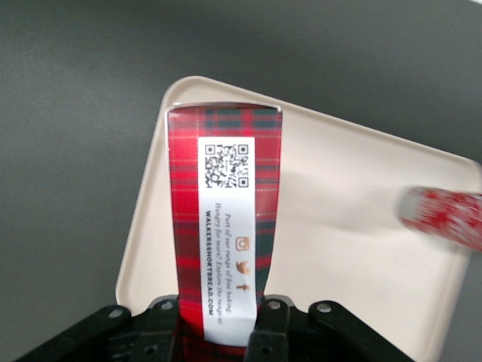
Gust hitting the cream tray seen at (338,249) on its centre-facing side: would it move right or left in the photo? -> Right
To move the cream tray seen at (338,249) farther from the middle of the picture, which way would it have to go, left or right? -> Right
